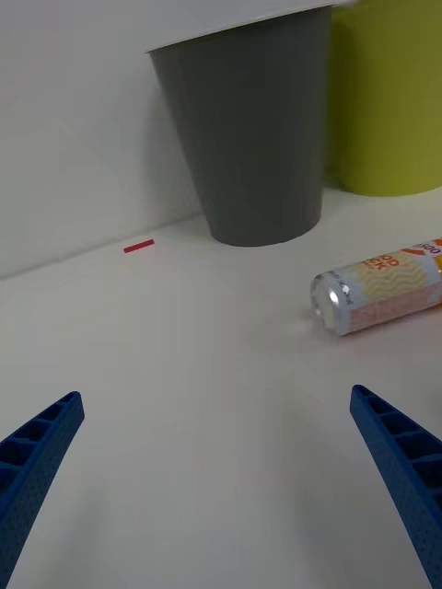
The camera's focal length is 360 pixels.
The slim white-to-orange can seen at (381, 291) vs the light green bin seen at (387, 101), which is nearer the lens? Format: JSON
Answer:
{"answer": "slim white-to-orange can"}
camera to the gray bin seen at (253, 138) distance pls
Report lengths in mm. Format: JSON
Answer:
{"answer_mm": 376}
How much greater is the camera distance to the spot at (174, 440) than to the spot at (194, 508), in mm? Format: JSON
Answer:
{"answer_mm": 40}
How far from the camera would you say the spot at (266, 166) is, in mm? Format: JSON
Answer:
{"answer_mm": 396}
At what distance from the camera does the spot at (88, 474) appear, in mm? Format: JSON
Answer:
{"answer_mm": 242}
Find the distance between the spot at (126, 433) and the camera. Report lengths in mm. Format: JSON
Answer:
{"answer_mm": 263}
